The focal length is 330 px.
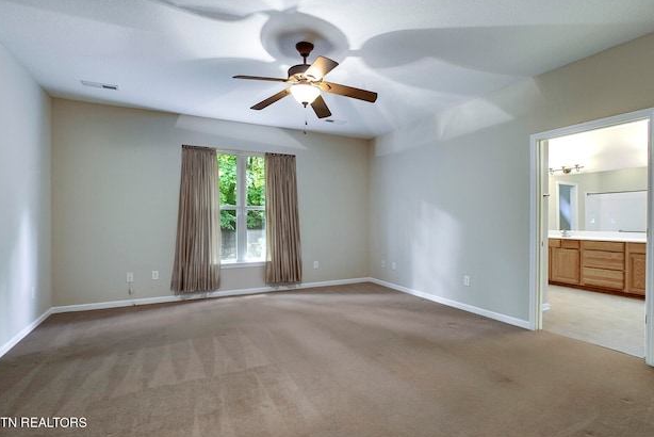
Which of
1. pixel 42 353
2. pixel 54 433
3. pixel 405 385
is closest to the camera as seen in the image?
pixel 54 433

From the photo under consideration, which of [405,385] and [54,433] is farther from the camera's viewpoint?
[405,385]

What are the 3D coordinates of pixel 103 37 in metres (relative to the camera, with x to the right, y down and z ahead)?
(-1.85, -1.50, 2.72)

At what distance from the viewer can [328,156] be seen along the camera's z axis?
19.5 ft

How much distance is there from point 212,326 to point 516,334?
326 cm

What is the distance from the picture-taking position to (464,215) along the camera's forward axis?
14.1 feet

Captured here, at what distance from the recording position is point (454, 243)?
14.6ft

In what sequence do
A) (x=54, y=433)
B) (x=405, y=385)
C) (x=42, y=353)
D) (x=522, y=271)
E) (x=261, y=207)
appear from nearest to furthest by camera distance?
(x=54, y=433) → (x=405, y=385) → (x=42, y=353) → (x=522, y=271) → (x=261, y=207)

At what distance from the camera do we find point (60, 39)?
276 cm

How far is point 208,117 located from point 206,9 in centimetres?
279

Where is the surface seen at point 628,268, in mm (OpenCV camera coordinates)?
(4454, 729, 4778)

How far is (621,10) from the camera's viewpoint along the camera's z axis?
7.55ft

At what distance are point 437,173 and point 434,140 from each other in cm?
50

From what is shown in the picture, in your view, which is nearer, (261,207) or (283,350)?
(283,350)

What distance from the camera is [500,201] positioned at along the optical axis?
3866mm

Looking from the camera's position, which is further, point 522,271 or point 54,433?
point 522,271

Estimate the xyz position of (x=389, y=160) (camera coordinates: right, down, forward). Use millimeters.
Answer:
(1100, -1025, 5738)

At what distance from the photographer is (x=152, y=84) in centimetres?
368

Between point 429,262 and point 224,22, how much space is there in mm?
3962

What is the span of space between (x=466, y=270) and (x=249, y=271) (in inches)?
128

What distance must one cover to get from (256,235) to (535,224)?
393 cm

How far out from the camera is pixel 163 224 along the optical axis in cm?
474

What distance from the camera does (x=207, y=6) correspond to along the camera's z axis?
232 cm
